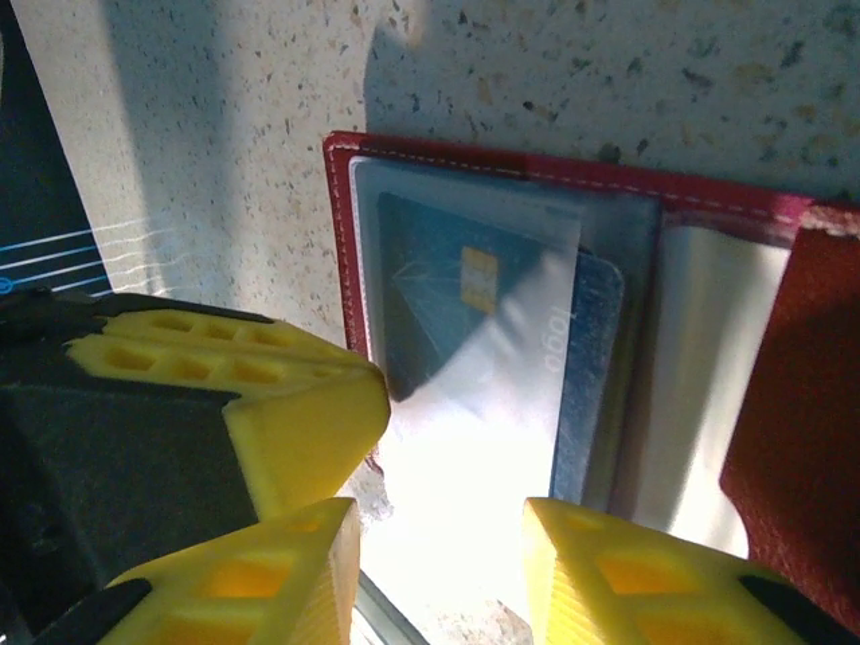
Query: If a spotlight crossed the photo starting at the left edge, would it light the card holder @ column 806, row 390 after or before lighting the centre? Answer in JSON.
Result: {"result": "after"}
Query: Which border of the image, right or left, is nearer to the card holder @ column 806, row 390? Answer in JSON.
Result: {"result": "right"}
